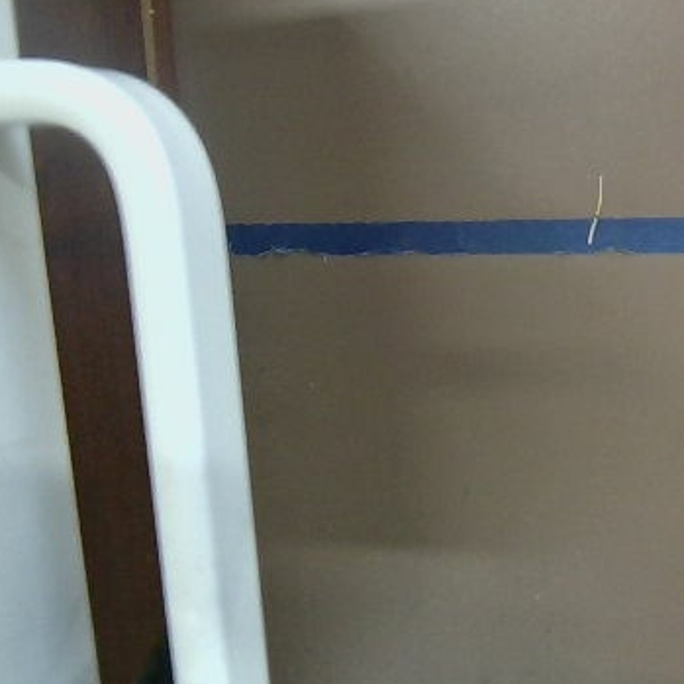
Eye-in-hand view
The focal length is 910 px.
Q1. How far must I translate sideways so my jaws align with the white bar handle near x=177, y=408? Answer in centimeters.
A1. The TCP must translate sideways to align with the white bar handle near x=177, y=408, by 4.6 centimeters to the left.

